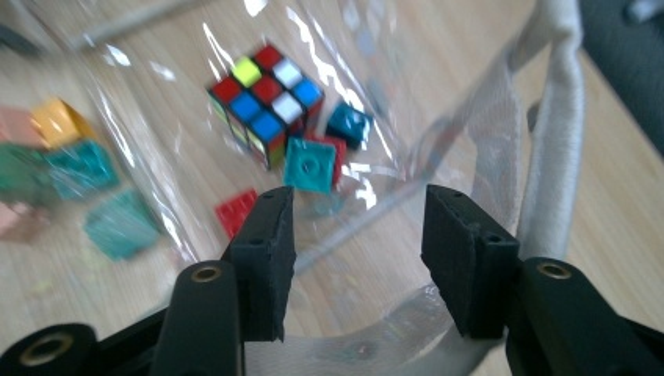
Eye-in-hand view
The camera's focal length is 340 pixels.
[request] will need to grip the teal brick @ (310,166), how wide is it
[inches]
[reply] 1.3 inches
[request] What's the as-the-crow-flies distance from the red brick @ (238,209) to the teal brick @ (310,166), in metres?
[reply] 0.059 metres
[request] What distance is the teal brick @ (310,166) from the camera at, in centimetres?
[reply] 23.7 centimetres
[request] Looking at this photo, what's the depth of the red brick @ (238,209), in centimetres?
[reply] 24.0 centimetres
